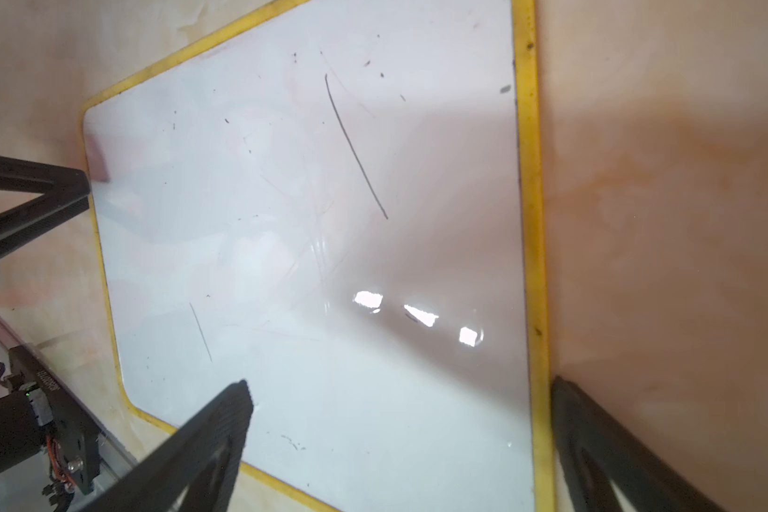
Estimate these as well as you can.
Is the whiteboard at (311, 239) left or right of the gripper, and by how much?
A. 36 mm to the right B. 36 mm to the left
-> B
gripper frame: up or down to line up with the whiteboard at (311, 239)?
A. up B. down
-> A
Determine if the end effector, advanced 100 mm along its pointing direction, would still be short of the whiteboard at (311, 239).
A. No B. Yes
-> A
